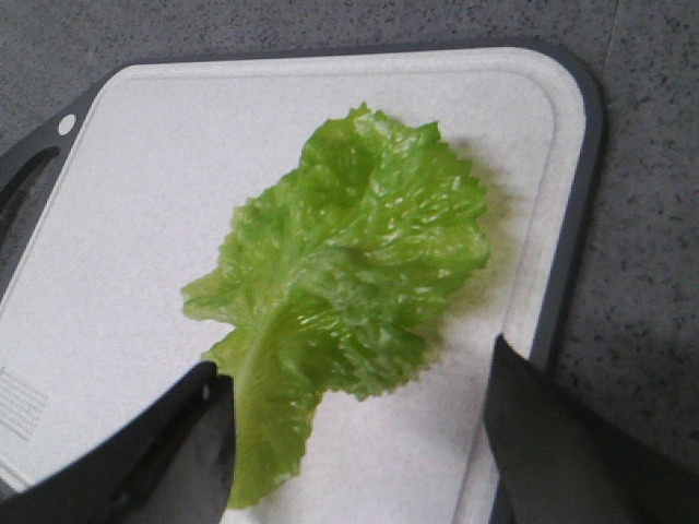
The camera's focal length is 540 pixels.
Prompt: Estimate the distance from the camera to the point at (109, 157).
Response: 31.8 cm

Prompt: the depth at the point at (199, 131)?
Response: 28.7 cm

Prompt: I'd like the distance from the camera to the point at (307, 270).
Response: 19.4 cm

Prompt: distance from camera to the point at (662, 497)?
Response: 6.3 cm

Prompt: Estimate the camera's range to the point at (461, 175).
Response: 17.8 cm

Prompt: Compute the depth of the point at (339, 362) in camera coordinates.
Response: 19.5 cm

